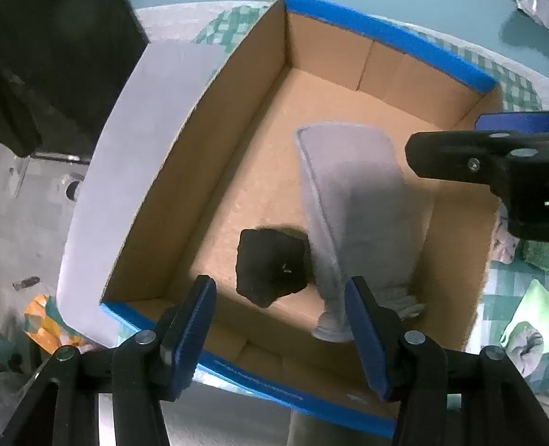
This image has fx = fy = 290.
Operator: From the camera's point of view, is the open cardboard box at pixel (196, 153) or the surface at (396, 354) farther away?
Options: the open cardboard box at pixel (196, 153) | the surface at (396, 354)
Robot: the open cardboard box at pixel (196, 153)
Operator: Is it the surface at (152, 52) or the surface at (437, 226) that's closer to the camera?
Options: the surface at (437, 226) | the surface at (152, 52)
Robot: the surface at (437, 226)
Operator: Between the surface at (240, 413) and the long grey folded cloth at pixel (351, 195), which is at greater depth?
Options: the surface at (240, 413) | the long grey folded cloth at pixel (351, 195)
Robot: the surface at (240, 413)
